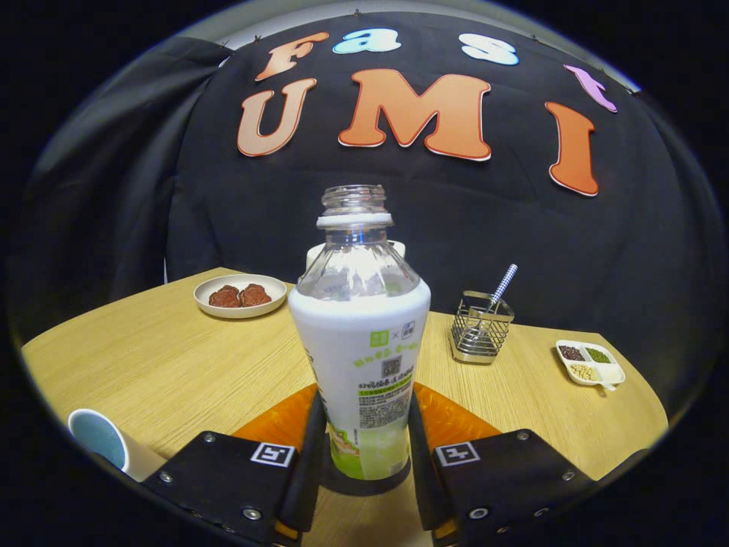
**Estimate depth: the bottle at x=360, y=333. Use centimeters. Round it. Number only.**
8

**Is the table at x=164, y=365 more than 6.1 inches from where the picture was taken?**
Yep.

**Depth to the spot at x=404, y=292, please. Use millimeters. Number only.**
86

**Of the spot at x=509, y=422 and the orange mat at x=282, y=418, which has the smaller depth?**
orange mat at x=282, y=418

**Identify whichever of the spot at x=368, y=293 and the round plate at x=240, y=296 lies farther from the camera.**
round plate at x=240, y=296

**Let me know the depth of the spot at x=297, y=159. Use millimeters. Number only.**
583

